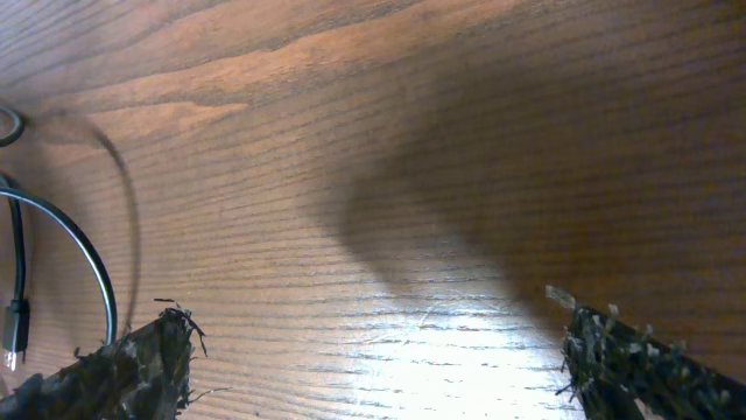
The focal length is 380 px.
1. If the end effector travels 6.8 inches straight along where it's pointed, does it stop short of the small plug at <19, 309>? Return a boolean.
False
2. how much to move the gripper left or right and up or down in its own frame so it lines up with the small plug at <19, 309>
Move 223 millimeters left and 86 millimeters down.
